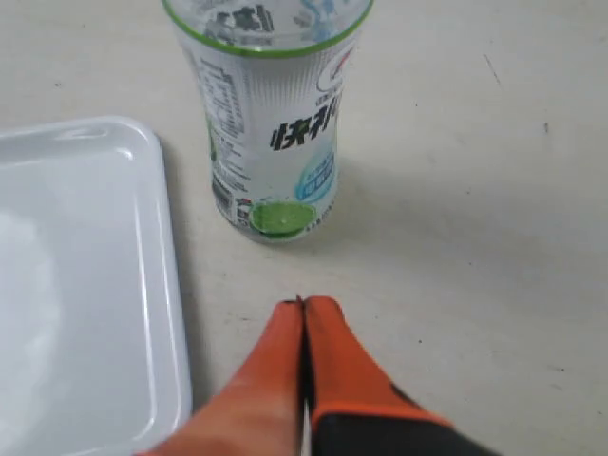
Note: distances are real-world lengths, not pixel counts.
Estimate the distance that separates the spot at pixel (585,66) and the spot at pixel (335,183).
227 millimeters
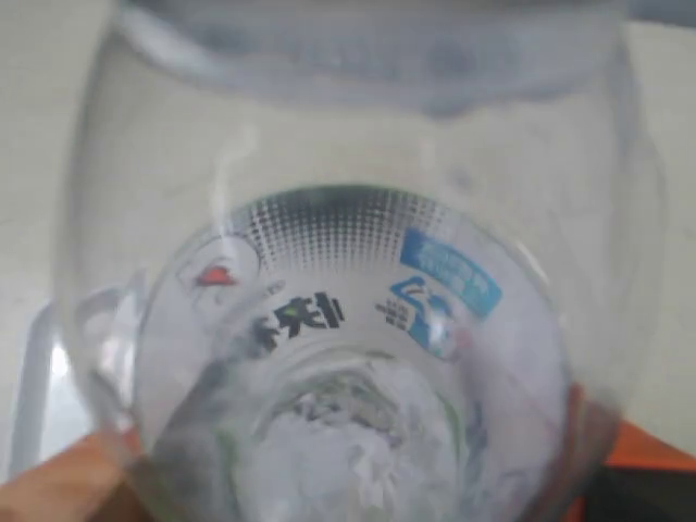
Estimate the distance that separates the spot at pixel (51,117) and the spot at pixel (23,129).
26 millimeters
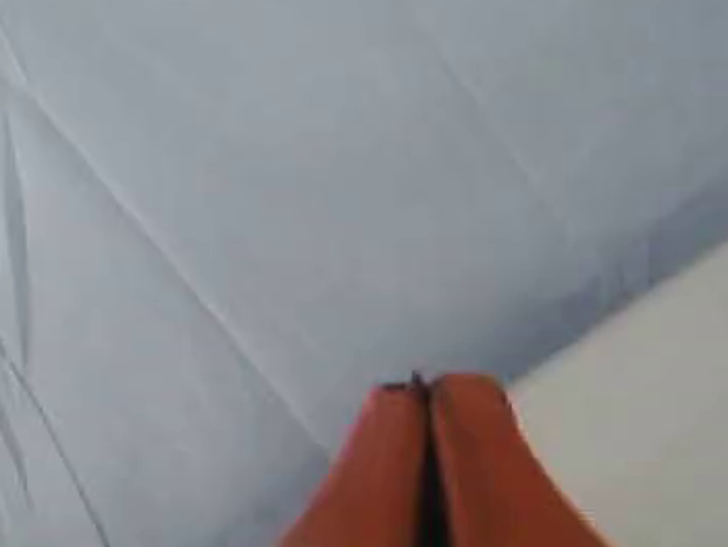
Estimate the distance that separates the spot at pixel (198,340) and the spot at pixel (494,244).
217 millimeters
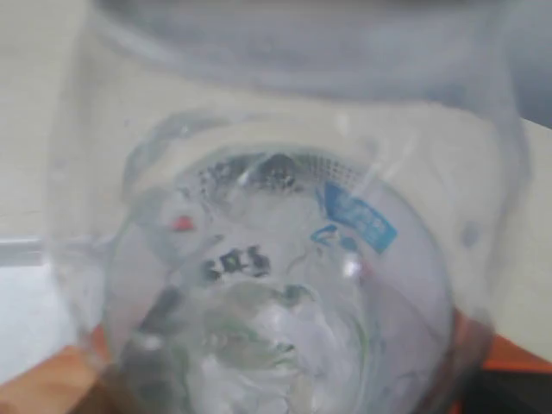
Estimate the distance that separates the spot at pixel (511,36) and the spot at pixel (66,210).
444 millimeters
